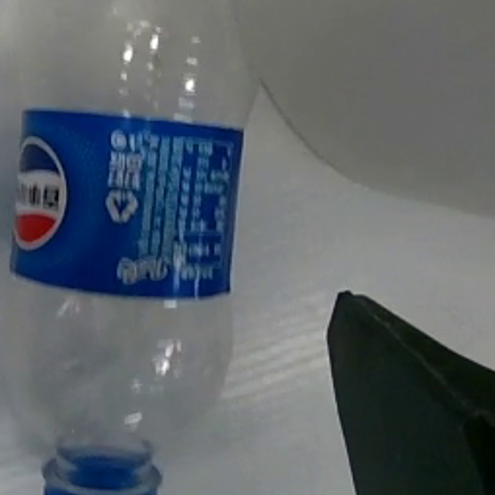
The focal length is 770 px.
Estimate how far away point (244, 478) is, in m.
0.25
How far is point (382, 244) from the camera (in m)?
0.26
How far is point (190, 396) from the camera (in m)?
0.19
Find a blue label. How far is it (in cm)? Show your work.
Position in the image: (123, 205)
Endpoints: (17, 196), (234, 215)
Span in pixels = sqrt((234 - 17)^2 + (215 - 196)^2) = 218 px
Real span: about 5.2 cm
Depth = focal length * real span / span in pixels = 770 * 5.2 / 218 = 18.4 cm
